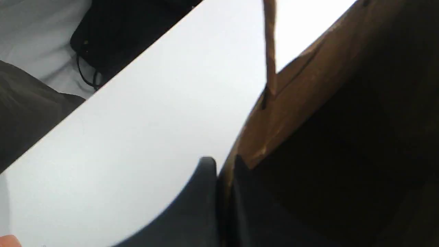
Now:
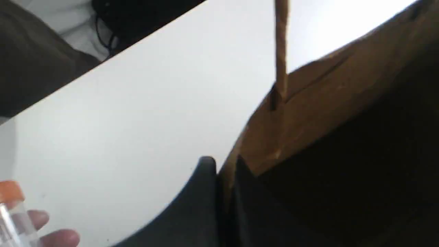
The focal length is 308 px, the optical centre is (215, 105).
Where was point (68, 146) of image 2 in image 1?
[62, 188]
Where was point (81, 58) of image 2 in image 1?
[66, 100]
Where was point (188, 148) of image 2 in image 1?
[182, 169]
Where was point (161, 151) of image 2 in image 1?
[155, 176]
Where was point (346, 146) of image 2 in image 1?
[332, 139]
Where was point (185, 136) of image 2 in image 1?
[176, 157]
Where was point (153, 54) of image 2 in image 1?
[133, 84]
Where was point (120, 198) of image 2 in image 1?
[122, 231]
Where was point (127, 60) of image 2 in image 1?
[109, 94]
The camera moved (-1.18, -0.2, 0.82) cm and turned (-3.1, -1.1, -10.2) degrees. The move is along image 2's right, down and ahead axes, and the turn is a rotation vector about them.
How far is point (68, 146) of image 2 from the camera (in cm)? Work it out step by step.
In image 1: (62, 188)
Lens distortion: small
With the camera's turn undone = (62, 188) rotated by (3.1, 1.1, 10.2) degrees = (60, 143)
Parallax in x = 60 - 68 = -8 px, too small to triangulate
Depth: about 33.6 cm
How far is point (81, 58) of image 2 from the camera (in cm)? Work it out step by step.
In image 1: (66, 100)
Lens distortion: small
With the camera's turn undone = (66, 100) rotated by (3.1, 1.1, 10.2) degrees = (77, 58)
Parallax in x = 77 - 81 = -4 px, too small to triangulate
Depth: about 67.3 cm
